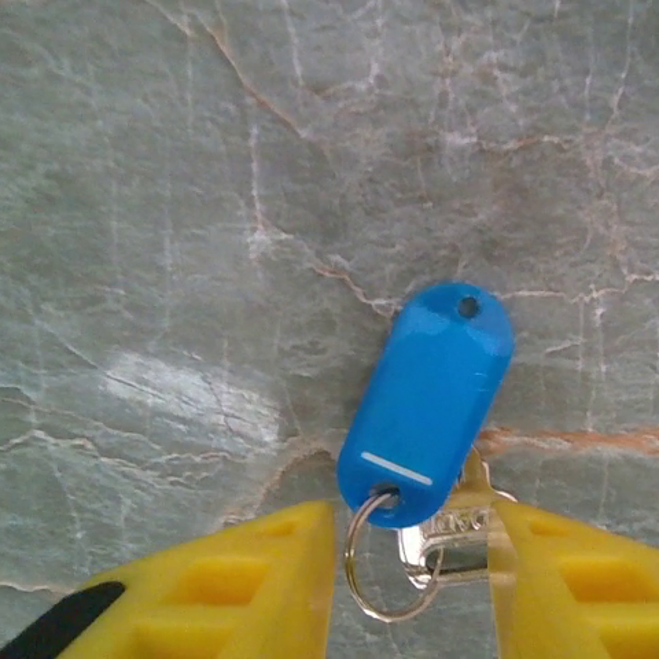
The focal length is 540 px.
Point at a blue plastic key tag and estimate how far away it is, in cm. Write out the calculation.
Position in the image: (430, 397)
Endpoints: (373, 523), (476, 288)
Size in the image = √((476 - 373)² + (523 - 288)²) = 257 px
True size ≈ 4.8 cm
Depth = focal length · true size / size in the image = 540 · 4.8 / 257 = 10.1 cm
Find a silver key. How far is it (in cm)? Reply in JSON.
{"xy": [453, 538], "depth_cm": 10.9}
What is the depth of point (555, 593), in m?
0.06
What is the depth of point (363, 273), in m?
0.10
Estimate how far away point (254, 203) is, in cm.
9.6
